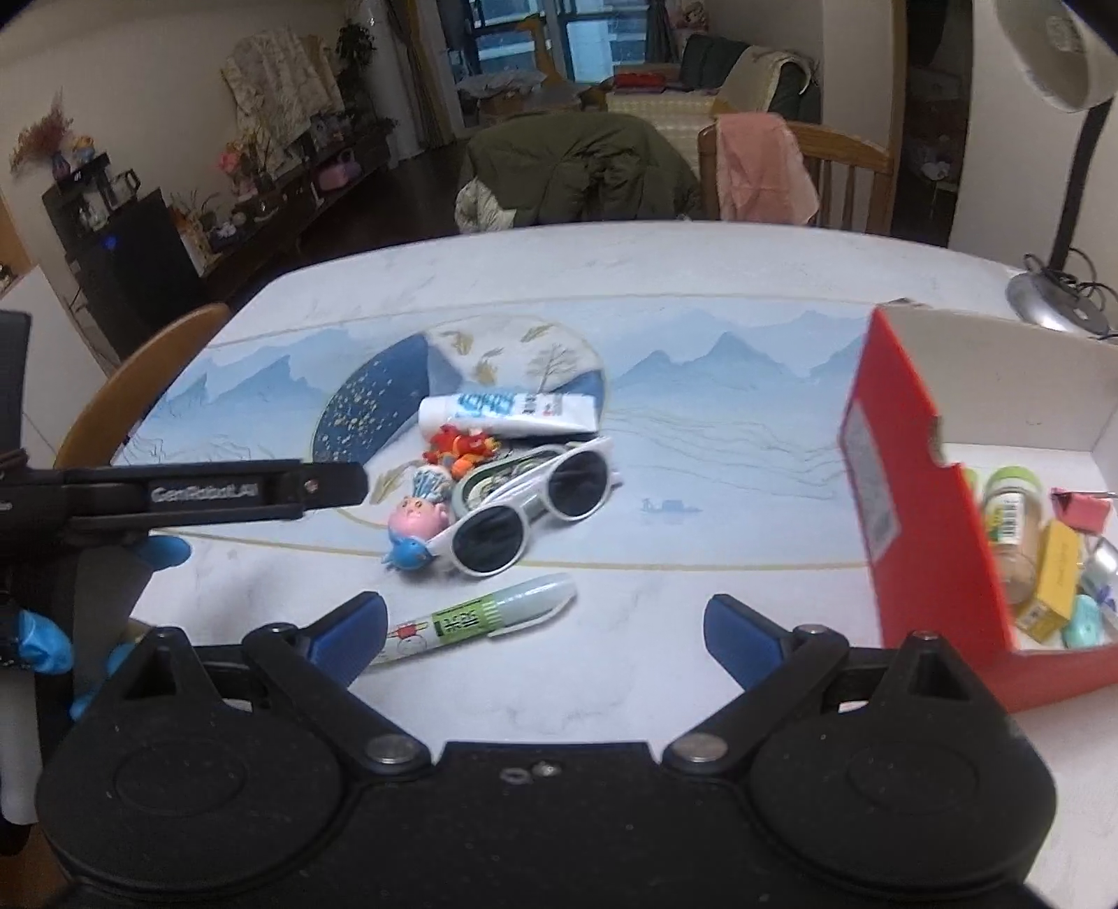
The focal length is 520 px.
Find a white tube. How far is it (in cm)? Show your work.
Position in the image: (509, 412)
Endpoints: (418, 413), (599, 415)
Size in the image = √((599 - 418)² + (415 - 413)²) = 181 px
Real size ≈ 12.7 cm
Depth = focal length × real size / size in the image = 520 × 12.7 / 181 = 36.5 cm
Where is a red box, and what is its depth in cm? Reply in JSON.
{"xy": [916, 504], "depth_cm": 20.7}
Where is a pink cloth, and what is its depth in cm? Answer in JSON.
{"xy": [766, 168], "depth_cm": 91.0}
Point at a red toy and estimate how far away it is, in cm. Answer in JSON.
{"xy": [462, 448], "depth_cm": 34.8}
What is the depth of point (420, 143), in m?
3.961
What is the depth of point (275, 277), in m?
2.607
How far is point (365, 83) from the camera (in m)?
3.306
